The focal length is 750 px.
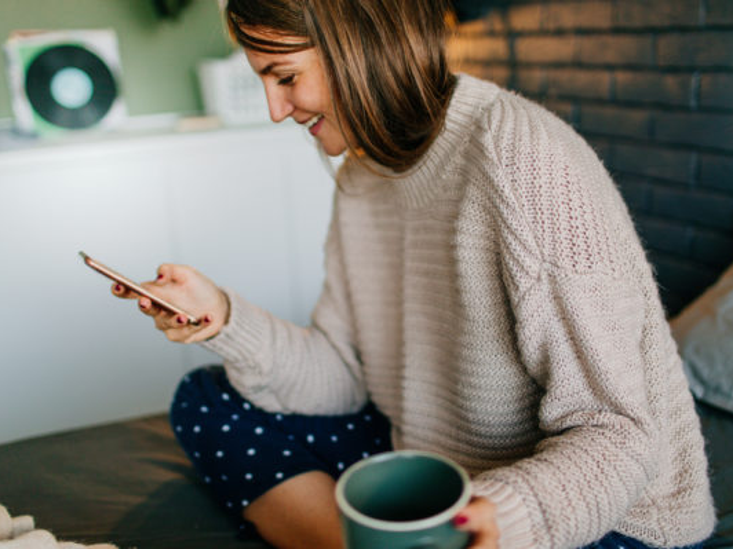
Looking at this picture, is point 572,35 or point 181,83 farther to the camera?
point 181,83

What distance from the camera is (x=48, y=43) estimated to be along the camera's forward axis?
196 cm

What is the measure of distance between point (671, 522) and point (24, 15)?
2087 millimetres

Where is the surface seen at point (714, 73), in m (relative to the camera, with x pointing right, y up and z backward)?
(0.63, 0.37, -1.35)

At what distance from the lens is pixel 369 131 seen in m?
0.87

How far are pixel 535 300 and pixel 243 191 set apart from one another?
1.48m

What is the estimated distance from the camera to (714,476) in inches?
38.2

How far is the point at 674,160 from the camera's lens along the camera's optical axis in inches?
57.9

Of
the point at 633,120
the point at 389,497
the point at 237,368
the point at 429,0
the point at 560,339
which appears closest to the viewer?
the point at 389,497

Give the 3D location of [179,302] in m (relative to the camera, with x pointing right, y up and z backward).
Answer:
(-0.23, -0.03, -0.93)

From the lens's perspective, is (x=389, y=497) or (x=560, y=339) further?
(x=560, y=339)

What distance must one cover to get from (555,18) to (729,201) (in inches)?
26.0

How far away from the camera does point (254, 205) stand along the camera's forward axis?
210 cm

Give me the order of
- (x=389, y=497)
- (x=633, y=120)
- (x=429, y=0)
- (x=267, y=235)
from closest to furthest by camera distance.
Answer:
(x=389, y=497) → (x=429, y=0) → (x=633, y=120) → (x=267, y=235)

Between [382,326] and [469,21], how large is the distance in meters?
1.31

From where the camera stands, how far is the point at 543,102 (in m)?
1.86

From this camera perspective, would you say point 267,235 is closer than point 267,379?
No

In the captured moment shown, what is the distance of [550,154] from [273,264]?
1.49m

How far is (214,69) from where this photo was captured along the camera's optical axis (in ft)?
7.16

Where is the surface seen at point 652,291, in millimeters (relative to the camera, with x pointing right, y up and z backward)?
(295, -17, -763)

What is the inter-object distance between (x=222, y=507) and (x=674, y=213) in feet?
3.43

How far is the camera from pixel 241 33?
860 mm

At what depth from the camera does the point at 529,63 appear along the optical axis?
1.89 meters
